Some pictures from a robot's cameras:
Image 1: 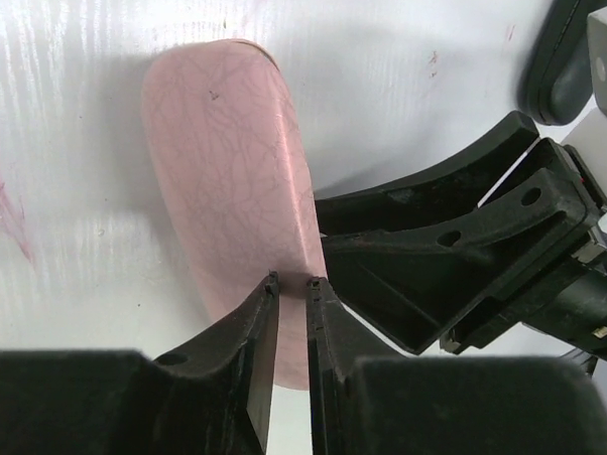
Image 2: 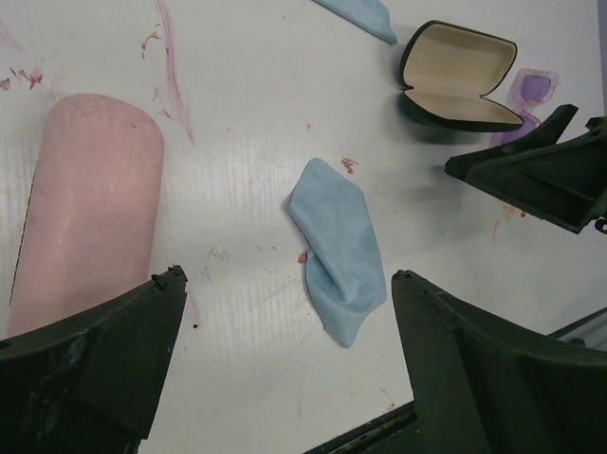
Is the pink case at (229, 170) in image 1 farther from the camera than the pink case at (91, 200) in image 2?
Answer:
nope
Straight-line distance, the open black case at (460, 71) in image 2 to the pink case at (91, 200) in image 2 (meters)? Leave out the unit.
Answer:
0.371
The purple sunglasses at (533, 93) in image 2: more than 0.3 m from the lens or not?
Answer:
yep
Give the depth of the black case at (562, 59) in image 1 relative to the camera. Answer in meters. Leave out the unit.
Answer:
0.289
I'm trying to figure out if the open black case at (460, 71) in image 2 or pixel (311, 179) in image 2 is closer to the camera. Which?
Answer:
pixel (311, 179) in image 2
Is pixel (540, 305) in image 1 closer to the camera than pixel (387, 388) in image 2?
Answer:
yep
